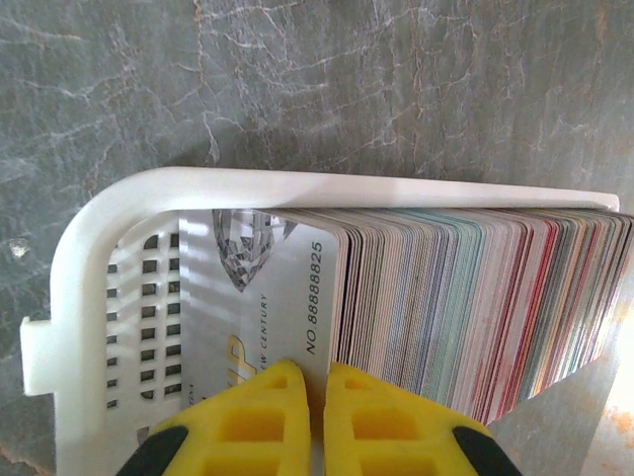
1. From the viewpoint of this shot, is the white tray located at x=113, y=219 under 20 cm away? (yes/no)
Yes.
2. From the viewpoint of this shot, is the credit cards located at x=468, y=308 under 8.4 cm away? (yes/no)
No.
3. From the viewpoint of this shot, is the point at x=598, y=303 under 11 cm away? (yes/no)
No.
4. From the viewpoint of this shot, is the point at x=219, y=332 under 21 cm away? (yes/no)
Yes.
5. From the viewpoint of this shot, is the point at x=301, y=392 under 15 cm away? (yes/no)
Yes.
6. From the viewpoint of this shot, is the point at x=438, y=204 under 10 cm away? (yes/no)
No.
